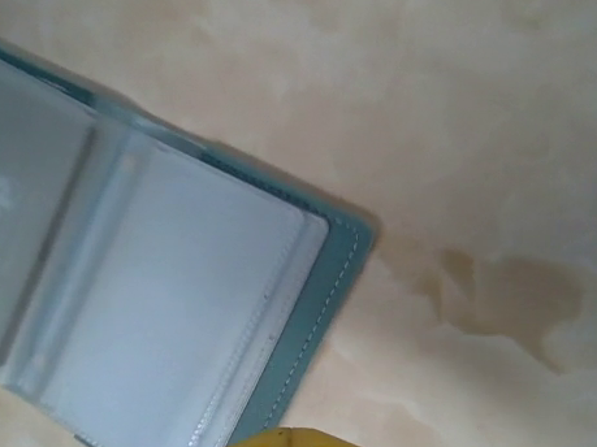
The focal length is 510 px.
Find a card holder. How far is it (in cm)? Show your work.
Pixel: (150, 287)
Edge pixels: (36, 404), (171, 128)
Size in pixels = √((171 - 36)² + (404 - 128)²) = 307 px
True size ≈ 10.5 cm
Distance = focal length · true size / size in pixels = 510 · 10.5 / 307 = 17.4 cm
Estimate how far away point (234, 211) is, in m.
0.156
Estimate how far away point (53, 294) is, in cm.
16.4
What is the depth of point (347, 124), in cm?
15.1
